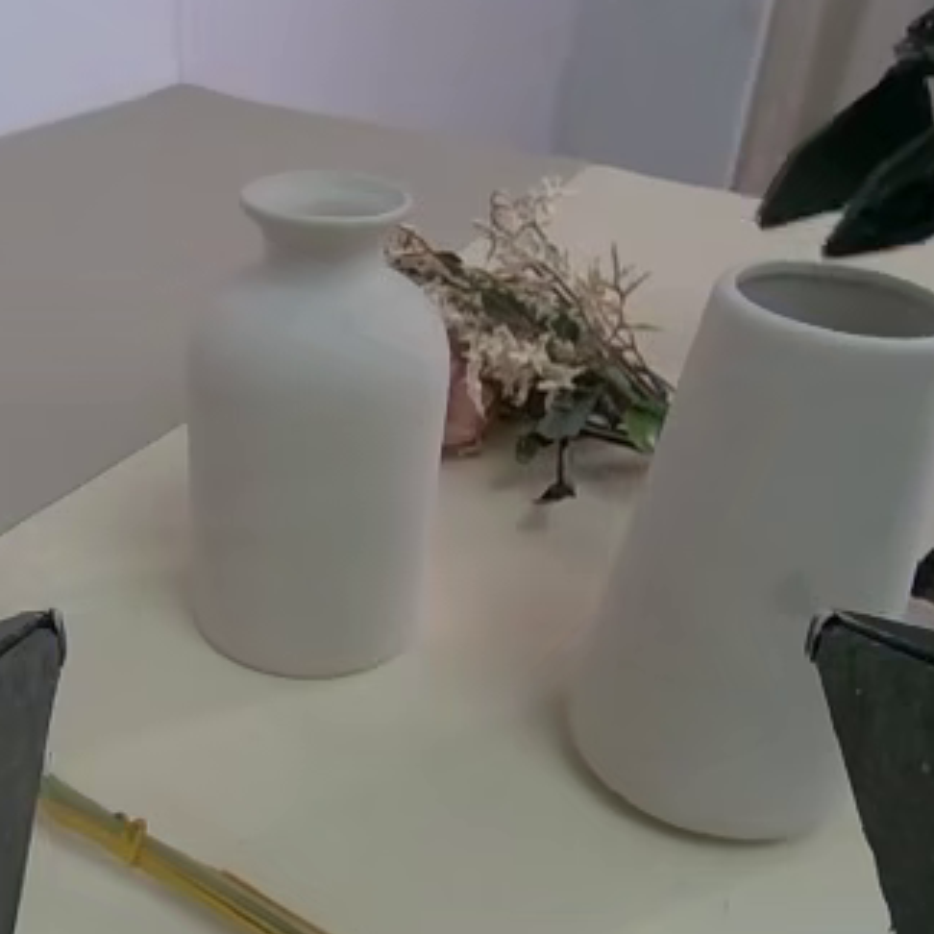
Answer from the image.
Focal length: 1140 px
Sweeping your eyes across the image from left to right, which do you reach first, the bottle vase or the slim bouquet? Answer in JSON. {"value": "the slim bouquet"}
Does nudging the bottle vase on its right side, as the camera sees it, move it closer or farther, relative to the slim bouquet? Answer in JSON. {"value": "closer"}
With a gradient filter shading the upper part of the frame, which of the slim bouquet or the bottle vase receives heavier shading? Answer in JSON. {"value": "the bottle vase"}
